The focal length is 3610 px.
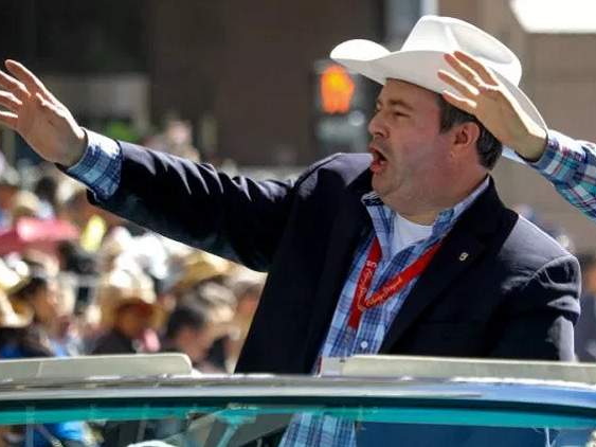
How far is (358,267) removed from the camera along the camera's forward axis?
8976mm

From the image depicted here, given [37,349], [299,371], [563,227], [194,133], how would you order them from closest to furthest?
[299,371] → [37,349] → [563,227] → [194,133]

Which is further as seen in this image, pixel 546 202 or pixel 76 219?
pixel 546 202

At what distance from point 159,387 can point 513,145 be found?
2010mm

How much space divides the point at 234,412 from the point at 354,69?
373 centimetres

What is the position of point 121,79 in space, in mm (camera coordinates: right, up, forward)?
(-3339, 2710, 68275)

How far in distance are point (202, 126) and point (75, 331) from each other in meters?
49.2

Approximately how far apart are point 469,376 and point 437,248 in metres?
2.40

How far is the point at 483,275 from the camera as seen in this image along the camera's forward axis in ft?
28.5

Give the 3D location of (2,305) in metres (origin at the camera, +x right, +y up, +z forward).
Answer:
(-1.24, -0.35, 15.23)

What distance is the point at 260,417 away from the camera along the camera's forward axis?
640 cm

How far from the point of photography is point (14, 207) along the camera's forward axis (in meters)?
24.5

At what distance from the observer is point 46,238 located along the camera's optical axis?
76.2 ft

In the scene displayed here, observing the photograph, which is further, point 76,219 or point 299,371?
point 76,219

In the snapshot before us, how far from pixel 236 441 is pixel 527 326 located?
2.08 meters

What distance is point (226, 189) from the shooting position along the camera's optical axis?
9.55 m

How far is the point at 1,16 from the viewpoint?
6804 centimetres

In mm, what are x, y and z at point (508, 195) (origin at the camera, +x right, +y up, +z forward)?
(2008, 267, 34424)

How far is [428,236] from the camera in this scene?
8.99 m

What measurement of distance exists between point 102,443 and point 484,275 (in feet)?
7.62

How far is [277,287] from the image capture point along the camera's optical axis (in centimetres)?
906

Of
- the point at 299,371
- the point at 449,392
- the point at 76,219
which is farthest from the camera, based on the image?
the point at 76,219

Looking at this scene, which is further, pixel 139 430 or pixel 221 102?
pixel 221 102
